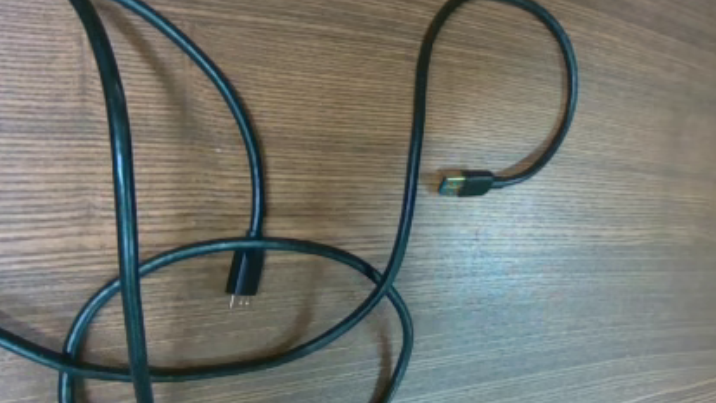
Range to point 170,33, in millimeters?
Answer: Its depth is about 242 mm.
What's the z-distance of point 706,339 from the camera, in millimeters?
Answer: Roughly 426 mm.
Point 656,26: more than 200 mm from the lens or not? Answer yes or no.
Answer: yes
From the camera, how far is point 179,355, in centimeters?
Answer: It's about 25.0 cm away.
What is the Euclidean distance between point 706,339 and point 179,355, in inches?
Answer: Around 16.1 in, point to point.
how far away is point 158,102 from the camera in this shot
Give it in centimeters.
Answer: Approximately 24.5 cm.
